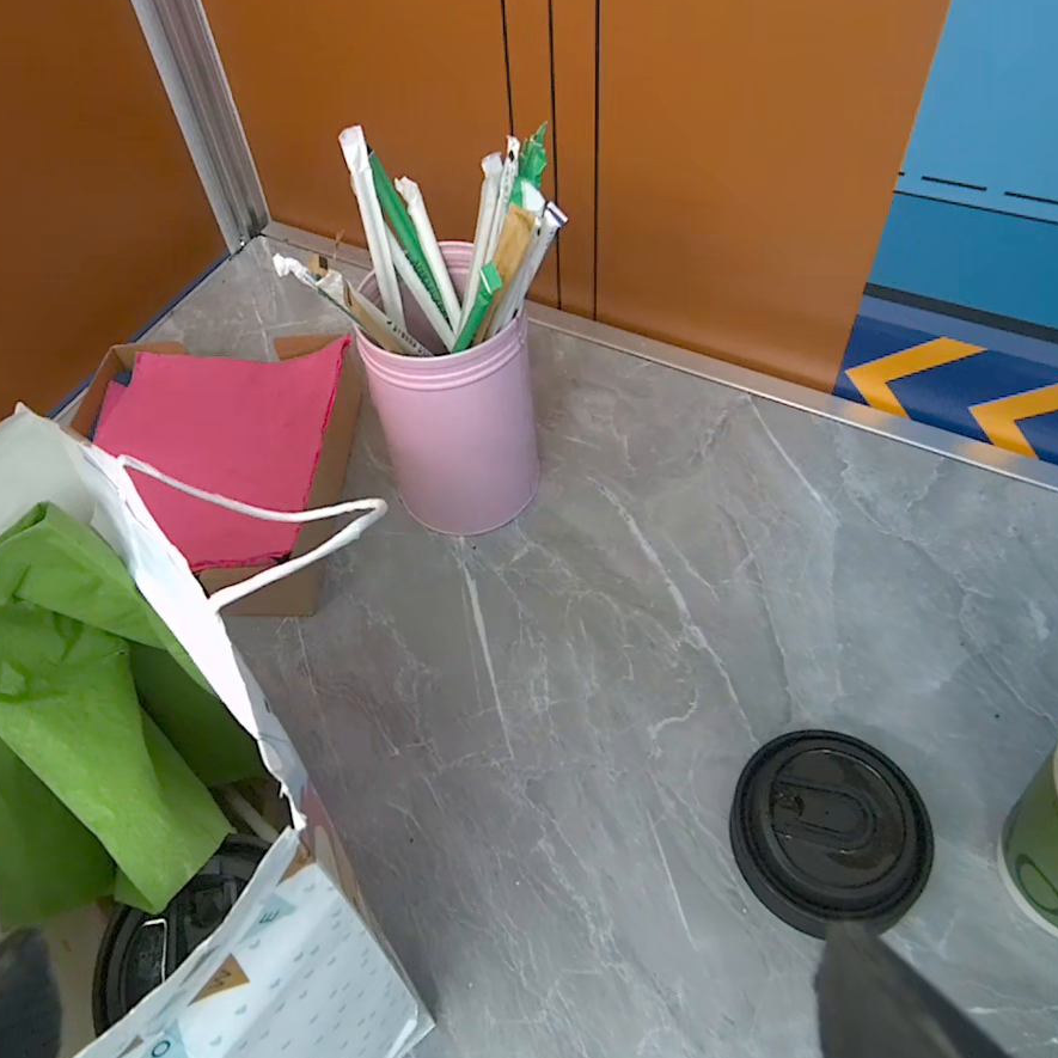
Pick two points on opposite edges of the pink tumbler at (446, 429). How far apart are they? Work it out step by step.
Physical span ≈ 9.5 cm
Endpoints: (386, 441), (533, 414)
Span in pixels = sqrt((533 - 386)^2 + (441 - 414)^2) = 149 px
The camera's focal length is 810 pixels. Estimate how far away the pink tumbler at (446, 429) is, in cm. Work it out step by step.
Distance = focal length * physical span / span in pixels = 810 * 9.5 / 149 = 51.6 cm
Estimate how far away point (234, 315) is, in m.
0.768
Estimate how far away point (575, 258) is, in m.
0.683
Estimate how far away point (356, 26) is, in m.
0.649
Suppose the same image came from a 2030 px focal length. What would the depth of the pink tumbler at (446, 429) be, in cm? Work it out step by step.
Distance = focal length * physical span / span in pixels = 2030 * 9.5 / 149 = 129.4 cm
